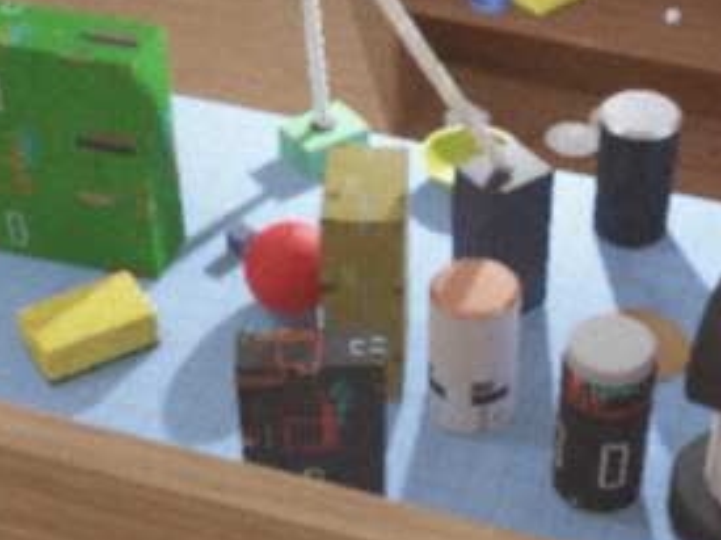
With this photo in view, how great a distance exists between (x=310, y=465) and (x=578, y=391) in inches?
7.23

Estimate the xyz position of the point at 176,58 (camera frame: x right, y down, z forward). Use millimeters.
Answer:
(-324, -373, 2951)

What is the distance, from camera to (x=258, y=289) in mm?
1308

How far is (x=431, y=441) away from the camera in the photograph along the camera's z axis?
1.23 m

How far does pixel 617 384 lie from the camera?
1.08 meters

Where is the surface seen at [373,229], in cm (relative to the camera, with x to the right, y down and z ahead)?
(0.9, -2.8, 115.9)

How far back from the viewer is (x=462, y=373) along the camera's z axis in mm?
1189

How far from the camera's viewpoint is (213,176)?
149.0 centimetres

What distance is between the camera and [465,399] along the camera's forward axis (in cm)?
120.5

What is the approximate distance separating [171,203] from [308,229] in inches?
5.06

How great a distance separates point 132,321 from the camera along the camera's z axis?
1.29m

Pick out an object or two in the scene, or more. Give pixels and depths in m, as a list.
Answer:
- sponge (87, 328): 1.279 m
- jar (604, 412): 1.099 m
- box (368, 247): 1.170 m
- can (473, 347): 1.171 m

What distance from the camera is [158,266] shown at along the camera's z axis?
1.37m
